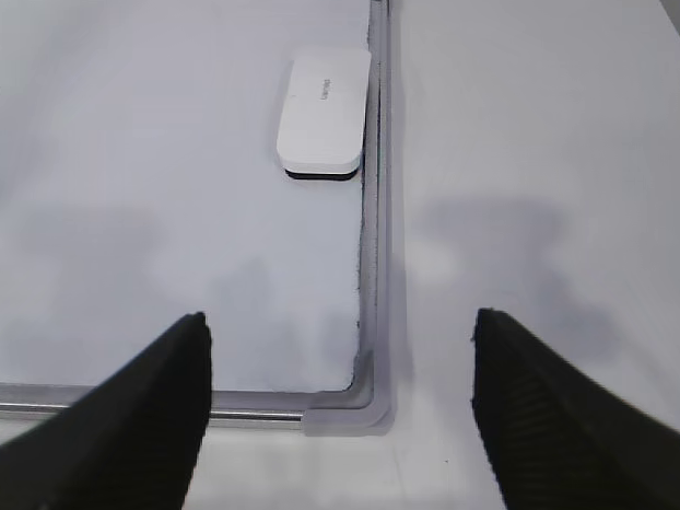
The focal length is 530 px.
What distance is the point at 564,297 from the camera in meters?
0.34

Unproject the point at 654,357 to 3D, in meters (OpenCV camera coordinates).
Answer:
(0.183, 0.059, 0.316)

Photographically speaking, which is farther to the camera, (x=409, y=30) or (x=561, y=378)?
(x=409, y=30)

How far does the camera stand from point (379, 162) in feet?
1.30

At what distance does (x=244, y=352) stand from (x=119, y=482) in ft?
0.79

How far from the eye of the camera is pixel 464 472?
286 millimetres

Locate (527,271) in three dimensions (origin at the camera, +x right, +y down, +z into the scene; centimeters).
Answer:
(12.2, 1.1, 35.0)

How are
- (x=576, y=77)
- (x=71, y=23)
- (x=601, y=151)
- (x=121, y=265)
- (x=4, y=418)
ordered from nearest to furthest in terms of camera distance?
1. (x=4, y=418)
2. (x=121, y=265)
3. (x=601, y=151)
4. (x=576, y=77)
5. (x=71, y=23)

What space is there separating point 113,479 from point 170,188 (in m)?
0.34

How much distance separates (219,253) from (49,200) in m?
0.14

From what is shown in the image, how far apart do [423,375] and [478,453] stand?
0.162 ft

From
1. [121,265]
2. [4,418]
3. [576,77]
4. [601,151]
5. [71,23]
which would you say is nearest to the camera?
[4,418]

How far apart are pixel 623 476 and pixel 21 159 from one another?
1.507 ft

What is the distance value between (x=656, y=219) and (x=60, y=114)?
0.46 meters

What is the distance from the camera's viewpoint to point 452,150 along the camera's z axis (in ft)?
1.35

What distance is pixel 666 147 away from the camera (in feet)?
1.33

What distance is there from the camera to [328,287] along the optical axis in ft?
1.12

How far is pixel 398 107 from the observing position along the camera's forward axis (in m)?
0.44

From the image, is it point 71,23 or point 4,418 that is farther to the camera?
point 71,23

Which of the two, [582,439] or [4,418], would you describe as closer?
[582,439]

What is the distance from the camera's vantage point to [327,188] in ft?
1.27

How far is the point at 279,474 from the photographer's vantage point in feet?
0.95

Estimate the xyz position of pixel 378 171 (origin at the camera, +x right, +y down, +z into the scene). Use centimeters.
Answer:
(2.9, -6.2, 39.2)
